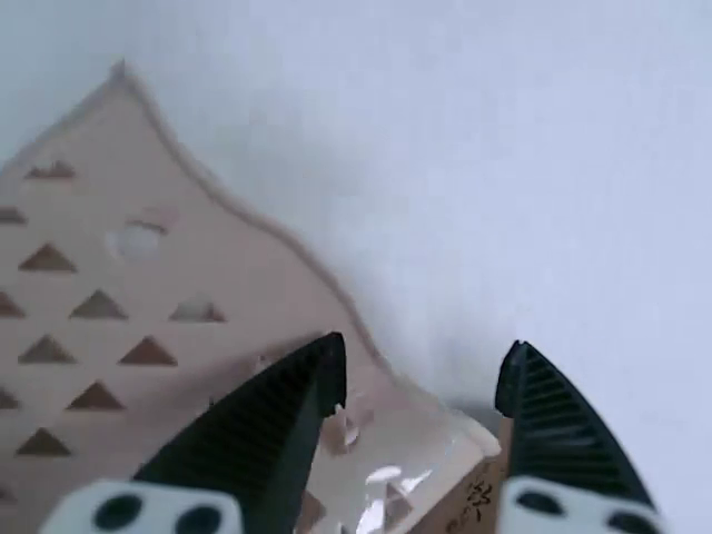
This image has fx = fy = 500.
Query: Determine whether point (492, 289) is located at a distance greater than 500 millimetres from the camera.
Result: no
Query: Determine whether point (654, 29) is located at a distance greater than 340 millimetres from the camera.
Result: no
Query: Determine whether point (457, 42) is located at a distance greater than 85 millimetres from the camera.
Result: yes
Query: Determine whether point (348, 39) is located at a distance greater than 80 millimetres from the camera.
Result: yes
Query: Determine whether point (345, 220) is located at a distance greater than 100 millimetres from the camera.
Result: yes
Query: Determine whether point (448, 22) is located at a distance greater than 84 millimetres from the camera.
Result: yes
